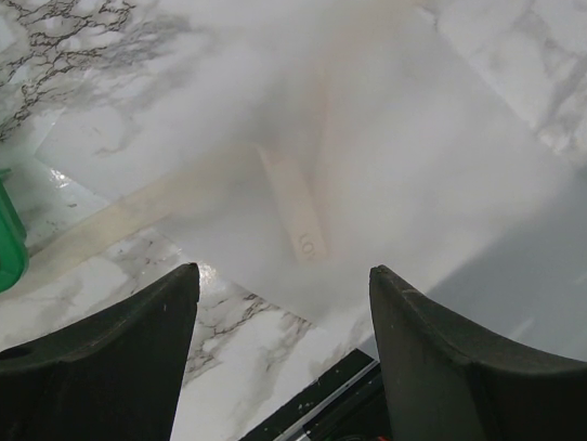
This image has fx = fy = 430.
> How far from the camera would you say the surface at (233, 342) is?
About 35 cm.
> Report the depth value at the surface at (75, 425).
About 7 cm.
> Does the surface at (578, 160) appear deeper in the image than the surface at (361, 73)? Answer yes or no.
Yes.
